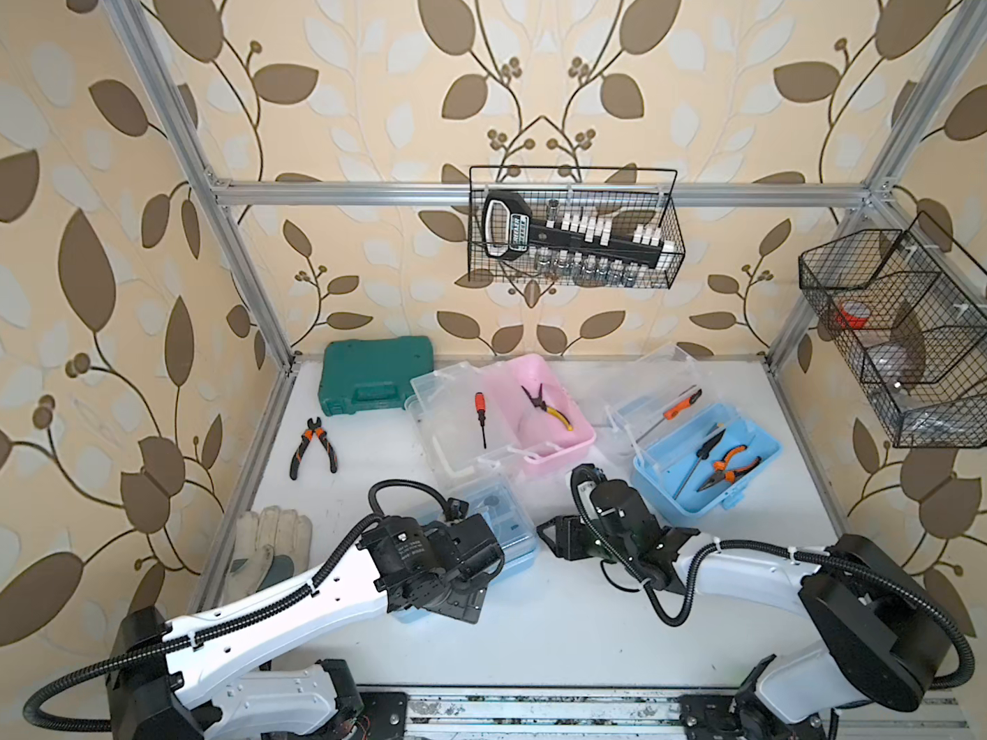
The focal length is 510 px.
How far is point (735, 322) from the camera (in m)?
1.185
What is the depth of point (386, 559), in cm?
50.5
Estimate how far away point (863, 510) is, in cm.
98.1
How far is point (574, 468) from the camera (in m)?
0.742
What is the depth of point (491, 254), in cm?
92.8
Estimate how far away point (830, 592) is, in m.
0.457
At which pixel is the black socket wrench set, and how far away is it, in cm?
(568, 250), 88.2 cm
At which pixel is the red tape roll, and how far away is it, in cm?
(854, 314), 82.0 cm
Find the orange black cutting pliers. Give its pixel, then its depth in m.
(315, 428), 1.085 m
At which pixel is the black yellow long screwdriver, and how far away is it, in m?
(703, 453), 1.041 m
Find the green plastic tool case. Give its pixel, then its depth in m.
(357, 373), 1.144 m
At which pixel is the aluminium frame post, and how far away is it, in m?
(195, 154), 0.875 m
